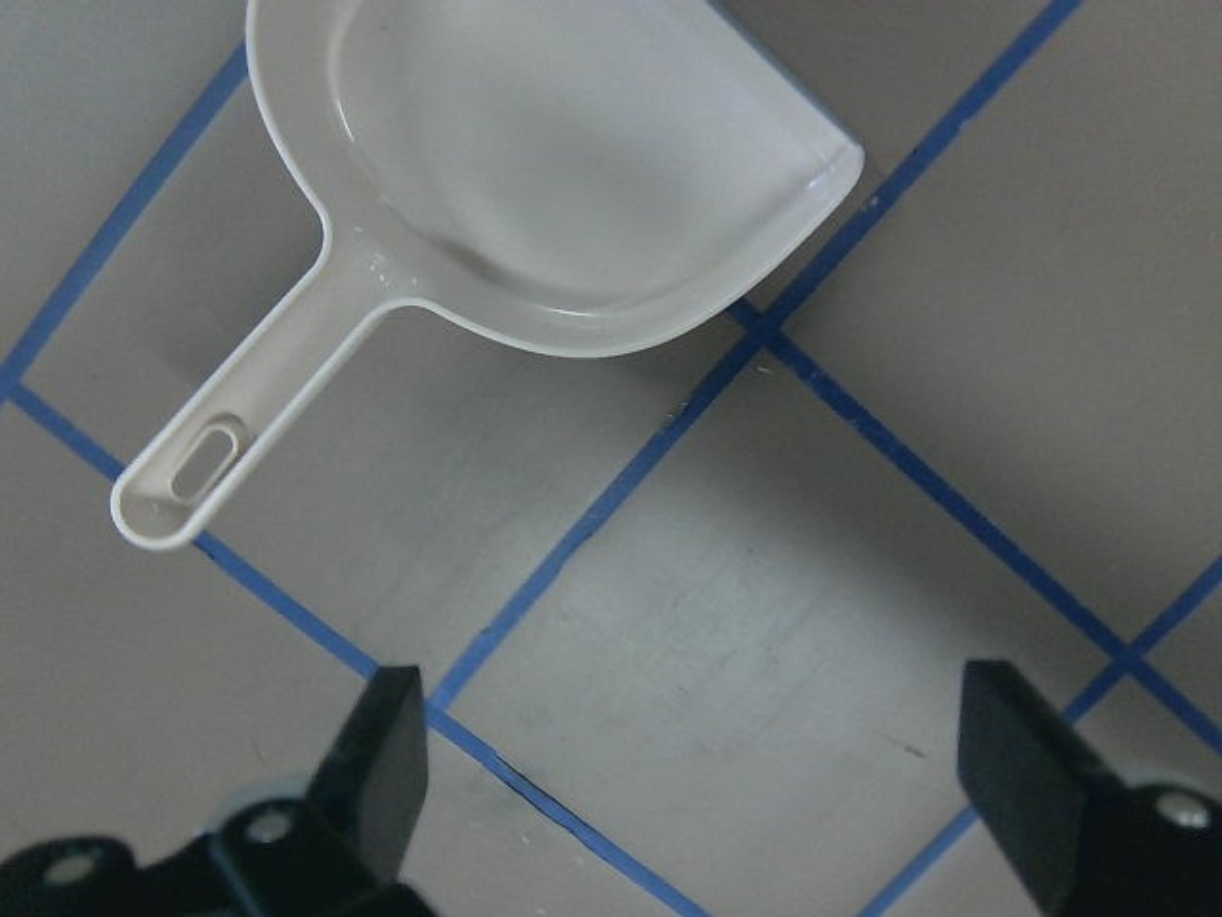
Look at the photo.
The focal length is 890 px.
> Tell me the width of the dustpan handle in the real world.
About 3.0 centimetres, judging by the image.
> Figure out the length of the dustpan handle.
Probably 12.7 centimetres.
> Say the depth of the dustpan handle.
Roughly 31.6 centimetres from the viewpoint.
